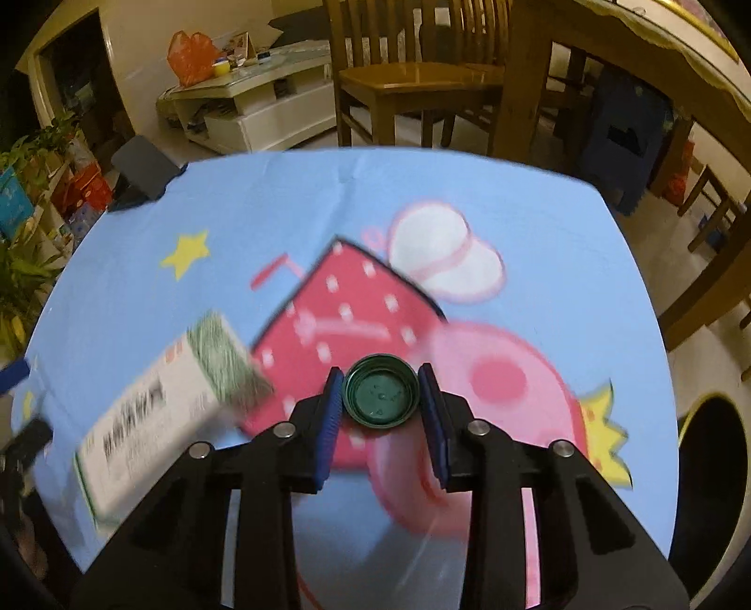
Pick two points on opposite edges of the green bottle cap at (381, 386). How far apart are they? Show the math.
Actual size: about 3.1 cm
Edge pixels: (381, 354), (381, 430)
Apparent size = 430 - 354 = 76 px
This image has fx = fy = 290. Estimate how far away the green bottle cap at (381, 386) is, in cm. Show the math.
Depth = focal length * actual size / apparent size = 290 * 3.1 / 76 = 11.8 cm
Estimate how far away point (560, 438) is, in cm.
9.9
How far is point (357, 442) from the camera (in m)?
0.104
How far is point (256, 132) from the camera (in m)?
0.968
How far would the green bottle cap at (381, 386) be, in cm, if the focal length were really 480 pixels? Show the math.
Depth = focal length * actual size / apparent size = 480 * 3.1 / 76 = 19.6 cm
